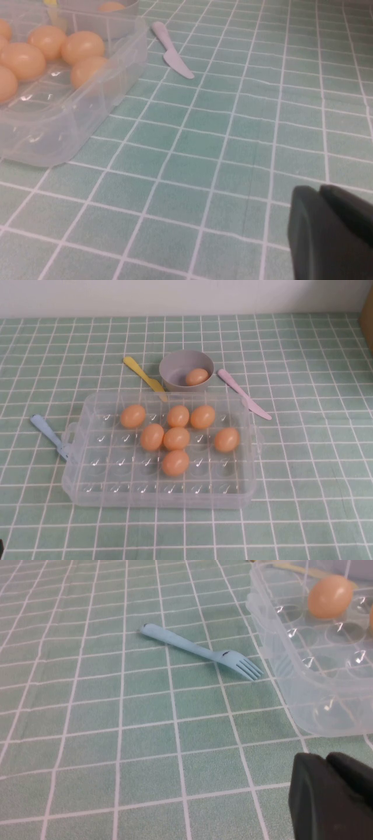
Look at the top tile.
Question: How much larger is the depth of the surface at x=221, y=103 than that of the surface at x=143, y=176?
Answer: Approximately 3.5 inches.

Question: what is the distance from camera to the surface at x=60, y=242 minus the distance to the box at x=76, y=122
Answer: My estimate is -2.0 inches.

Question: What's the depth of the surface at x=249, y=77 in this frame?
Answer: Estimated at 17.5 inches.

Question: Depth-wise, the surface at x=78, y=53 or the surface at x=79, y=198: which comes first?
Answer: The surface at x=79, y=198 is closer.

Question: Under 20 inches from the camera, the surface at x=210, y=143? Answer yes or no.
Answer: Yes

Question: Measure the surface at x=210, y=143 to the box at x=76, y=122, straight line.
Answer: Estimated: 5.0 inches.

